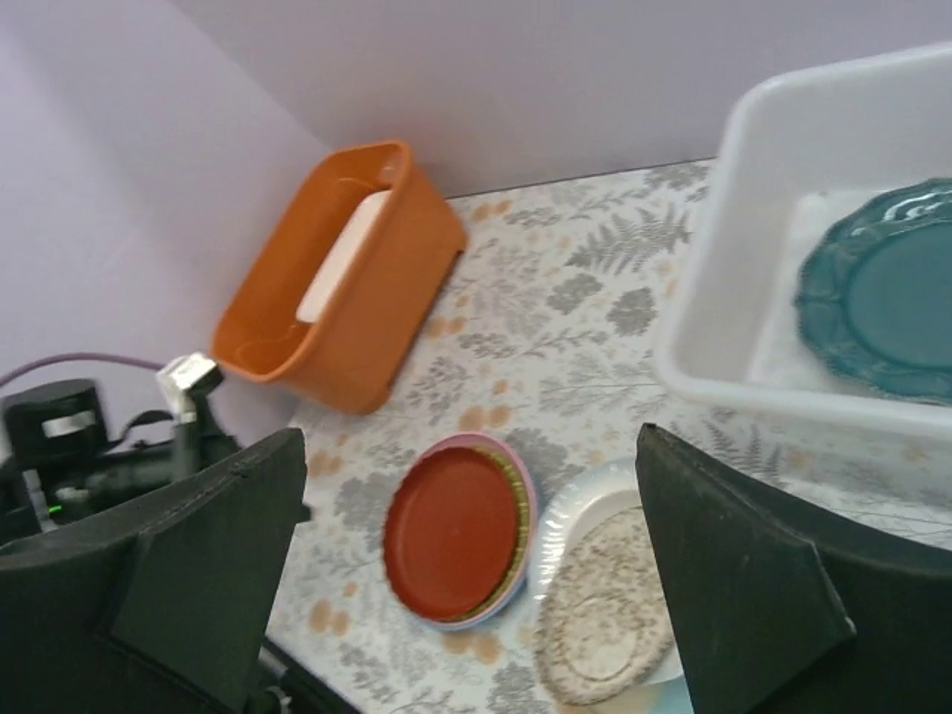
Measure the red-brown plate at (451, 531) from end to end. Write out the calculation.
True span ≈ 17.1 cm
Edges: (451, 448), (451, 616)
Span in the image = 616 - 448 = 168 px
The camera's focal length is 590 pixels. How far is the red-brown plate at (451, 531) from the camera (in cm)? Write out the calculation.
Depth = focal length * true span / span in the image = 590 * 17.1 / 168 = 60.1 cm
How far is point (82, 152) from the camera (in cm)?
75.0
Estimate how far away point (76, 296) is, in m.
0.758
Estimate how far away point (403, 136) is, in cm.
89.9
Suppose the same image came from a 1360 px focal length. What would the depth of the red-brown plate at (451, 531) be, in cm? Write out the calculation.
Depth = focal length * true span / span in the image = 1360 * 17.1 / 168 = 138.4 cm
